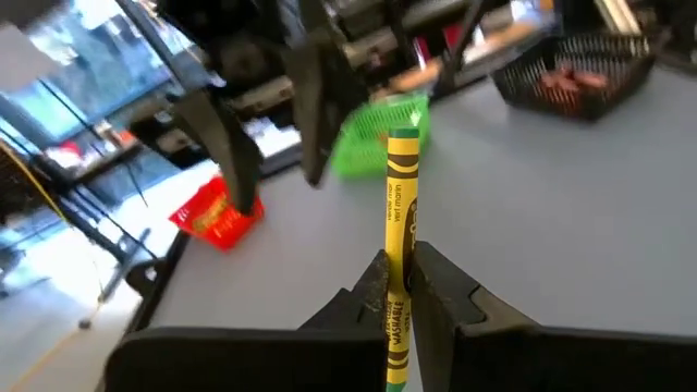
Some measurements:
- Estimate the depth separation of the surface at 359,187 relative to the surface at 545,122. A rough figure will do. Reply in plain English.
- Around 7 centimeters deeper.
- Distance of the surface at 124,45 from the lens? A rough figure will do. Reply in plain English.
- I'd estimate 286 centimeters.
- From where the camera stands, is the surface at 99,286 or the surface at 403,296 closer? Reply in plain English.
- The surface at 403,296 sits closer.
